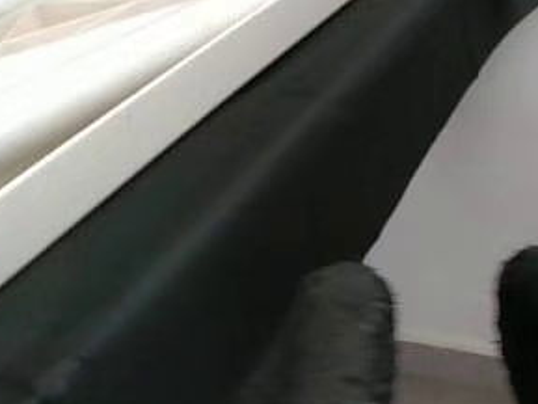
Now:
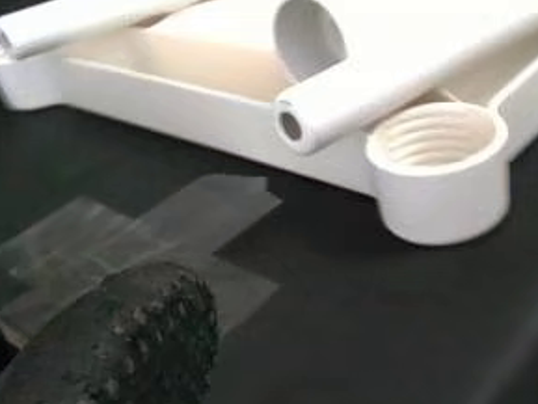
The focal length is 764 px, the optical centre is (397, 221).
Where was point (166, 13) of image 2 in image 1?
out of view
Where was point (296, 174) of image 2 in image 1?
out of view
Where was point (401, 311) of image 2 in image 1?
out of view
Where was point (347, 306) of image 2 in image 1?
out of view
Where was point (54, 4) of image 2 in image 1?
out of view
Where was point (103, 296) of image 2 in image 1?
on the gripper
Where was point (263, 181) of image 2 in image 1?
out of view
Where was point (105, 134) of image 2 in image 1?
out of view
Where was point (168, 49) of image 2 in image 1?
out of view
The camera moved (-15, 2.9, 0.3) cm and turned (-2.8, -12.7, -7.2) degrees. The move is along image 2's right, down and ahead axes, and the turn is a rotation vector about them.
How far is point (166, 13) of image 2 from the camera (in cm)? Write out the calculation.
Same point in image 1: out of view, so can't triangulate
Depth by eye ~ 46.7 cm
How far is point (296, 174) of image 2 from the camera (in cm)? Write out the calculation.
Same point in image 1: out of view, so can't triangulate
Depth by eye ~ 34.8 cm
